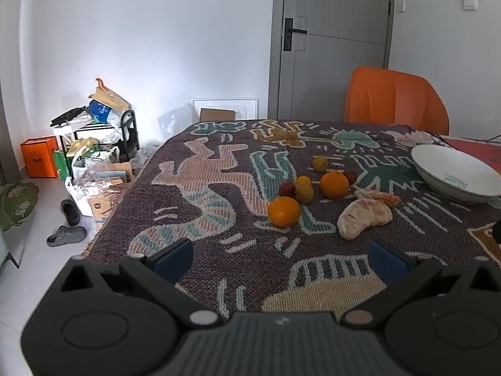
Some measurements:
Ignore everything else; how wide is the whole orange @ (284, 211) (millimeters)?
38 millimeters

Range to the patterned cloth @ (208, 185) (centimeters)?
37.5 centimeters

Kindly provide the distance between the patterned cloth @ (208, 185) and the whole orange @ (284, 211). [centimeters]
13.4 centimeters

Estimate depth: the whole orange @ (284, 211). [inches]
11.8 inches

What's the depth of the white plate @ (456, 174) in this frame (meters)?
0.455 meters

